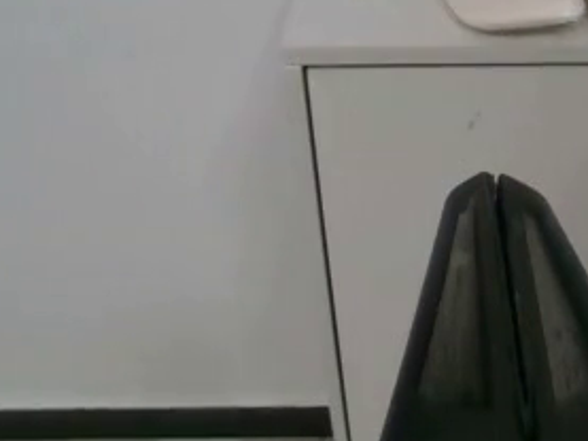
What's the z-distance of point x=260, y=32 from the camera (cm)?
Estimated at 42.6 cm.
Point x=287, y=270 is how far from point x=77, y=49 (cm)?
Straight line: 22.4 cm.
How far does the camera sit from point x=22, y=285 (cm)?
Roughly 61.4 cm from the viewpoint.
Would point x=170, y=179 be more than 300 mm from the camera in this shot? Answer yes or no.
Yes
